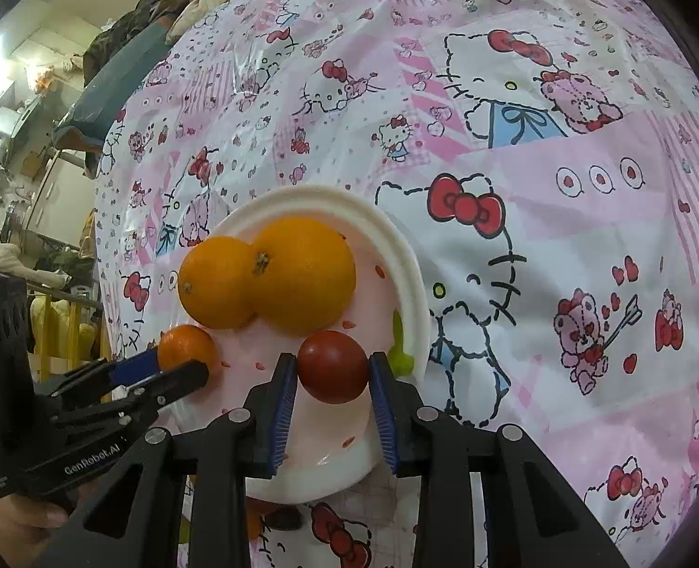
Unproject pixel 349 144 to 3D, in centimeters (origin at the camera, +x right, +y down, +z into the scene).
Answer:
(0.1, -9.8, 18.4)

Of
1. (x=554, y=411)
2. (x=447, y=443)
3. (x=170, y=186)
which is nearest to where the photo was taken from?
(x=447, y=443)

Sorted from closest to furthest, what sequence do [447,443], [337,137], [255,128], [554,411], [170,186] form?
[447,443]
[554,411]
[337,137]
[255,128]
[170,186]

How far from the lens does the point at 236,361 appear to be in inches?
7.50

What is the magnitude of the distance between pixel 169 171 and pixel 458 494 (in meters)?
0.41

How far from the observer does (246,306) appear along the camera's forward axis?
169 millimetres

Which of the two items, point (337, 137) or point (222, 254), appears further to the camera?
point (337, 137)

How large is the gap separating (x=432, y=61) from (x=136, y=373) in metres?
0.33

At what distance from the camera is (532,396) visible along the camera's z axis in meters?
0.10

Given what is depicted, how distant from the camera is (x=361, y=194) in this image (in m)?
0.17

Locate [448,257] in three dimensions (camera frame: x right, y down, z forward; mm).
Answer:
(48, -13, 132)

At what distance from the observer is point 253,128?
8.64 inches

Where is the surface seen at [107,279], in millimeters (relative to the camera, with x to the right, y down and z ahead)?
(-381, -10, 332)

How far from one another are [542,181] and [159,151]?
1.459 ft

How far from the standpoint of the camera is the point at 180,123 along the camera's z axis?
30.9cm

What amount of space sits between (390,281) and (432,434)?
0.09 meters

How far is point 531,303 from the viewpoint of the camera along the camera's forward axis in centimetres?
11.2

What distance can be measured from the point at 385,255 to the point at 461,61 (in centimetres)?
17.0

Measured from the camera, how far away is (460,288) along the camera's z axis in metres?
0.13

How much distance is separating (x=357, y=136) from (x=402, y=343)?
0.14 meters

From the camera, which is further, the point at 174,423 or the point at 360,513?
the point at 174,423

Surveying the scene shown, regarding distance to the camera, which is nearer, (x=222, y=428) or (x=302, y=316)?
(x=222, y=428)

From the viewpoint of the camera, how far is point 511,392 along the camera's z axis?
108 mm
